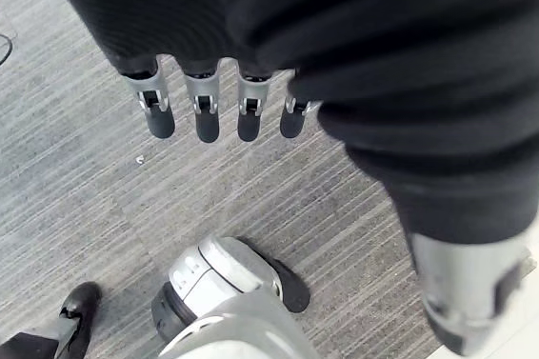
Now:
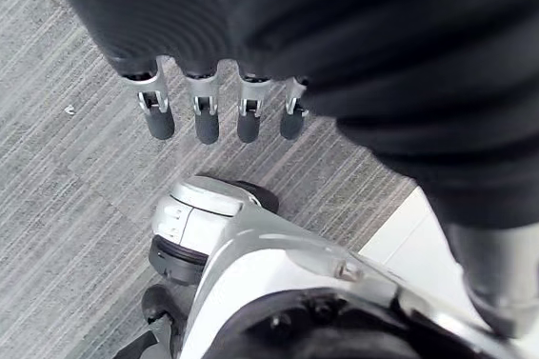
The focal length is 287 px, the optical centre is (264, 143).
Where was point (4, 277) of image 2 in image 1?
[34, 303]
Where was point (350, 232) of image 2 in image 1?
[394, 351]
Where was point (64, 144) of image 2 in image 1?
[126, 188]
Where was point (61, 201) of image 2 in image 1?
[106, 239]
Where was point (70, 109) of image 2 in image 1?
[141, 158]
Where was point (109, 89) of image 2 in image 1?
[178, 147]
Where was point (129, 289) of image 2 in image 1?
[139, 349]
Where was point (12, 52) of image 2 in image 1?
[110, 104]
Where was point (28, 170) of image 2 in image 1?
[88, 205]
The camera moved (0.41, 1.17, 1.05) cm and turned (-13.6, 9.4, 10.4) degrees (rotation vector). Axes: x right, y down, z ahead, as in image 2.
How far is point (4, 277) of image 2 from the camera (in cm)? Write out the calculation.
Same point in image 1: (34, 303)
Lens distortion: small
Without the rotation = (34, 303) rotated by (13.6, -9.4, -10.4) degrees = (10, 281)
Parallax in x = 10 - 4 = 6 px, too small to triangulate
Depth by eye: about 50.4 cm
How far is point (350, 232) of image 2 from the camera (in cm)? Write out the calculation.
Same point in image 1: (394, 351)
Lens distortion: small
Without the rotation = (394, 351) rotated by (13.6, -9.4, -10.4) degrees = (353, 235)
Parallax in x = 353 - 350 = 3 px, too small to triangulate
Depth by eye: about 59.3 cm
